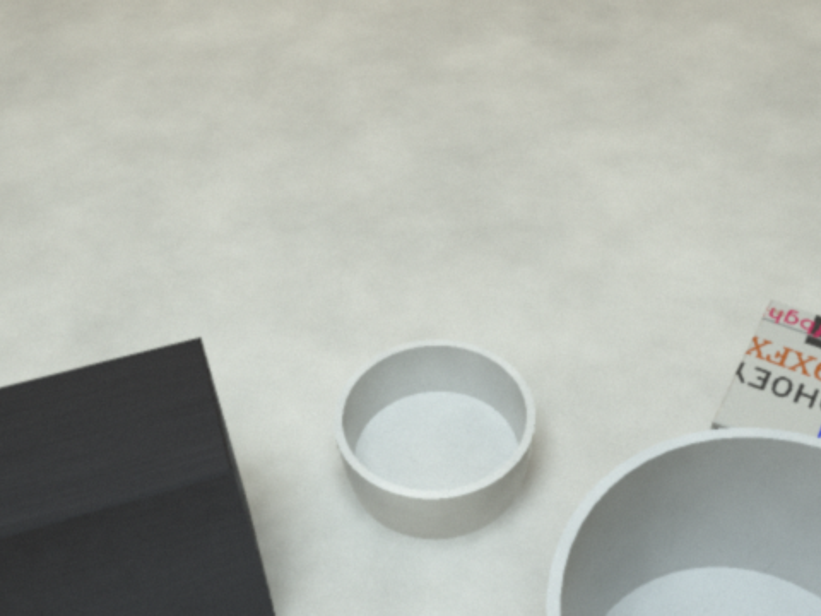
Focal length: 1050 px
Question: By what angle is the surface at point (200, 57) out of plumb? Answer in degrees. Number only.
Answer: 90

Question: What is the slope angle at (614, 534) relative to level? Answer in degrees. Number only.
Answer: 84

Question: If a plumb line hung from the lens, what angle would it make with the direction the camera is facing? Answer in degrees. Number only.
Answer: 44

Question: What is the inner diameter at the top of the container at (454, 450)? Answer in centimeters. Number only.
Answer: 6

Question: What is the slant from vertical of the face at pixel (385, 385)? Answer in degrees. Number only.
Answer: 6

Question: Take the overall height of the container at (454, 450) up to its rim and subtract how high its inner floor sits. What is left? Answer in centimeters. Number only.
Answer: 2

